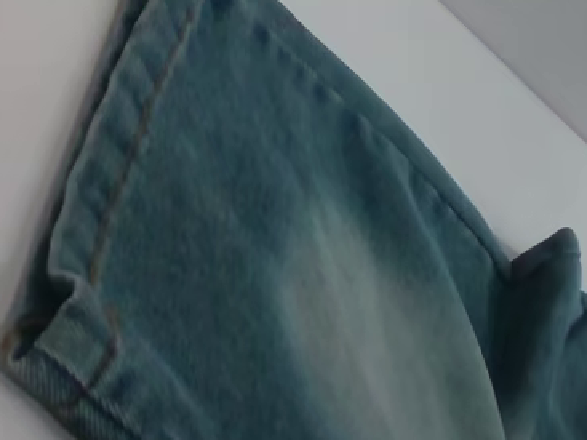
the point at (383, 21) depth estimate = 43 cm
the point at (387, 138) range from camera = 38 cm
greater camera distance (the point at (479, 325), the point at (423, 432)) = the point at (479, 325)
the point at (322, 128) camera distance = 35 cm
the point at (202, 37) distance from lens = 30 cm
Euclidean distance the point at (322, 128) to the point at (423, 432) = 11 cm
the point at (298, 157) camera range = 33 cm
